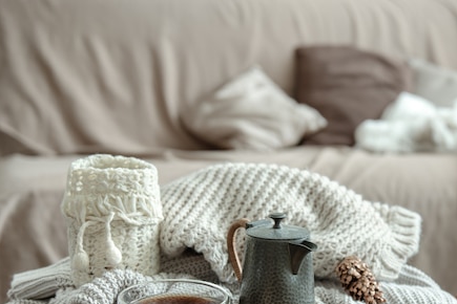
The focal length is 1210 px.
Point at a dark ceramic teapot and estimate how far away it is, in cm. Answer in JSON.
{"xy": [274, 289], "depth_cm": 154.3}
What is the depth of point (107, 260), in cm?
162.6
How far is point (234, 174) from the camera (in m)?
1.76
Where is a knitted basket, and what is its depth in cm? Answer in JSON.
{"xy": [112, 216], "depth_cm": 160.5}
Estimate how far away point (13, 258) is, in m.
2.36
